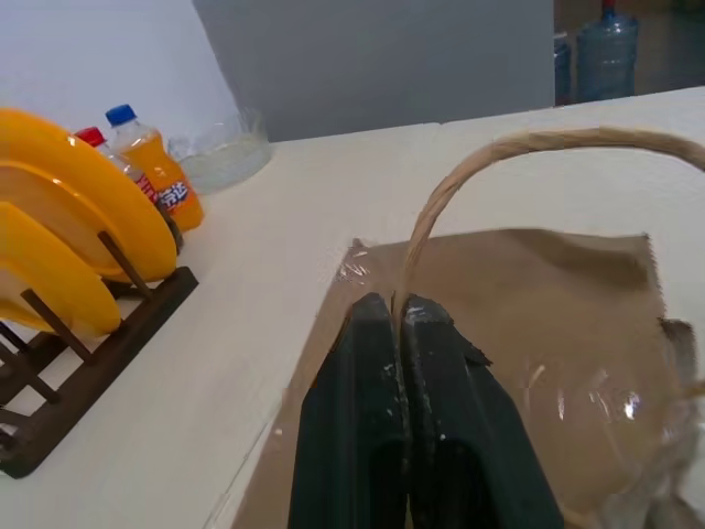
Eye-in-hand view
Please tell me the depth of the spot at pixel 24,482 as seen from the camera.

29.1 cm

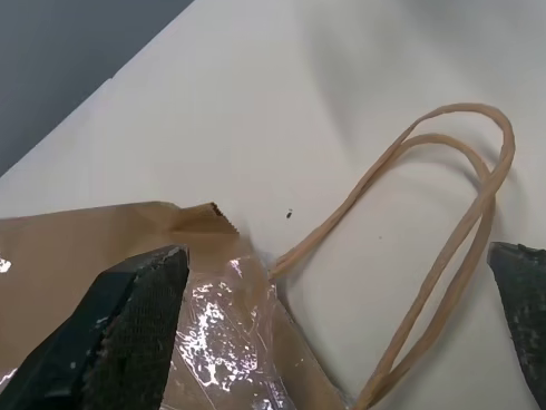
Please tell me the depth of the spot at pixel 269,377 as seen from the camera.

12.9 cm

